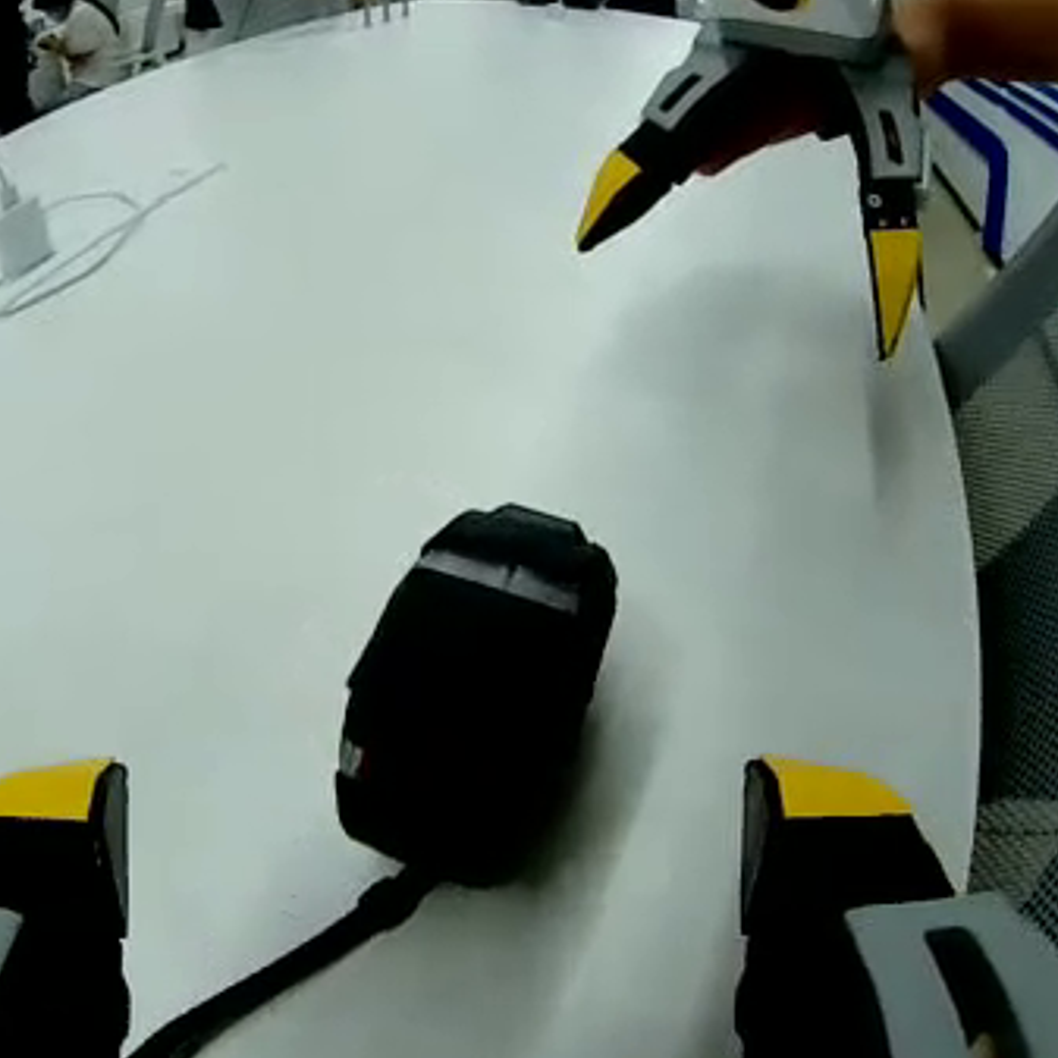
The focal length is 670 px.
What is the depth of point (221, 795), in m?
0.173
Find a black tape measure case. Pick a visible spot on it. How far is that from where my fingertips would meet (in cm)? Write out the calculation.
Where the fingertips would meet: at (471, 776), depth: about 11.6 cm
Black tape measure case: at (475, 679), depth: about 11.5 cm
Ahead = object depth - fingertip depth = 11.5 - 11.6 = -0.1 cm
Right of the fingertips: about 0.1 cm
Down from the fingertips: about -2.0 cm
Straight-line distance = sqrt(ahead^2 + right^2 + down^2) = sqrt((-0.1)^2 + 0.1^2 + (-2.0)^2) = 2.0 cm
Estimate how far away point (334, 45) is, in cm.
101.8
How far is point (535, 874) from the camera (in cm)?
15.7
